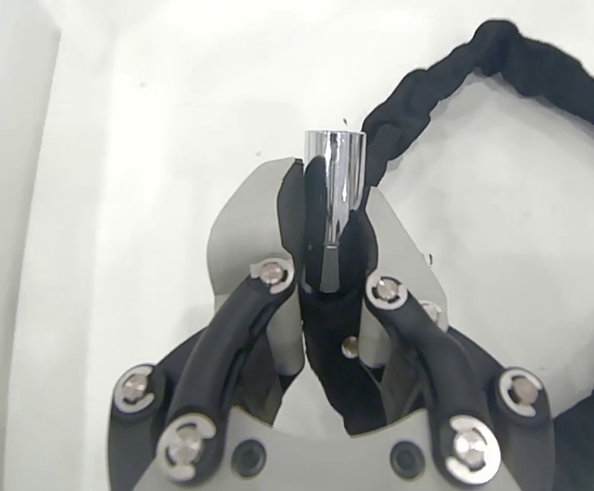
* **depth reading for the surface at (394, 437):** 6.5 cm.
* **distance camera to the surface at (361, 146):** 11.2 cm.
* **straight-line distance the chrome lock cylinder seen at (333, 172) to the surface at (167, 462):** 7.9 cm.
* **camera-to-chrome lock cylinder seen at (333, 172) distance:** 11.0 cm.
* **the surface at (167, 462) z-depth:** 6.4 cm.
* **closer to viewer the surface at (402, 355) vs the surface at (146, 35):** The surface at (402, 355).
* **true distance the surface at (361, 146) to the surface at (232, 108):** 10.6 cm.
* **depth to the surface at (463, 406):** 6.7 cm.
